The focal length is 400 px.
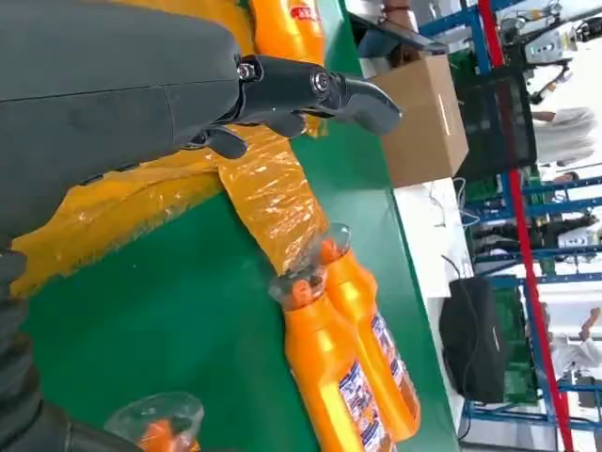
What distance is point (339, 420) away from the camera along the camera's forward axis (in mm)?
375

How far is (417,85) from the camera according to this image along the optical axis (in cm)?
68.4

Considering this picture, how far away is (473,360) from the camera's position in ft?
2.864

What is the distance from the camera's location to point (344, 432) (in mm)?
375

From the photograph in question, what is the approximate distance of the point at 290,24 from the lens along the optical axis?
422mm

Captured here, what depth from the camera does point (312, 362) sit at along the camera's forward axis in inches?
14.69

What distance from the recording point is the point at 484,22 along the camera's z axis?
1980 millimetres
